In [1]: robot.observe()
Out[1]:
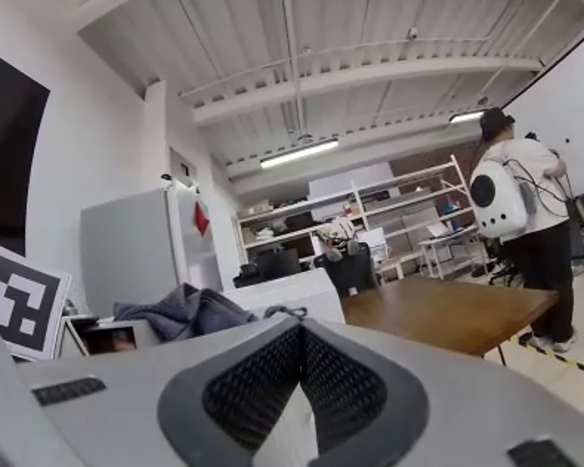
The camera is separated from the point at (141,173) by 1.5 metres.
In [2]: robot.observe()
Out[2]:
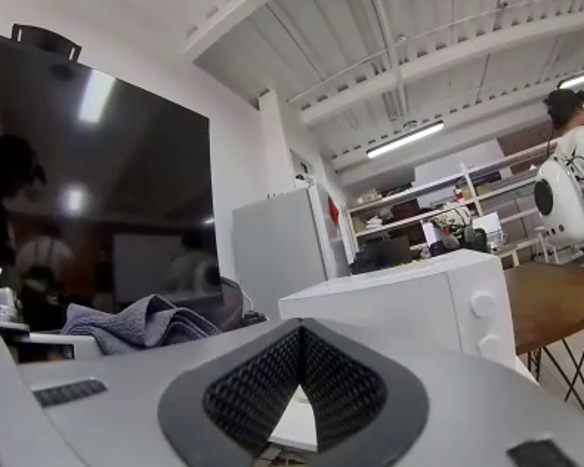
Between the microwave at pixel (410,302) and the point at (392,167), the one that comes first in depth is the microwave at pixel (410,302).
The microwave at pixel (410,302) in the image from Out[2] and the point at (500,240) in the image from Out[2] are 2.6 metres apart.
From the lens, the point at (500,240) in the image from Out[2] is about 1.9 metres away.
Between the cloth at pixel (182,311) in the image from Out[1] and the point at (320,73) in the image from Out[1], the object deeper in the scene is the point at (320,73) in the image from Out[1].
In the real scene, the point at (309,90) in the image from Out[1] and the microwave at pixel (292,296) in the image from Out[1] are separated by 2.5 metres, point to point.
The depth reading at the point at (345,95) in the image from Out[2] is 2.3 metres.
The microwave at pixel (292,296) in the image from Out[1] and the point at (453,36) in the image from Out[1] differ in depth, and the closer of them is the microwave at pixel (292,296) in the image from Out[1].
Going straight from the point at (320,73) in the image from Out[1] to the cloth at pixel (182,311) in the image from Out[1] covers 2.8 metres.
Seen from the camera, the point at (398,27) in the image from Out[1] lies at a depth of 1.6 metres.
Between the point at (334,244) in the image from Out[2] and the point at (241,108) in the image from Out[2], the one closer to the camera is the point at (334,244) in the image from Out[2].
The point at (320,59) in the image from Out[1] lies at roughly 1.9 metres from the camera.
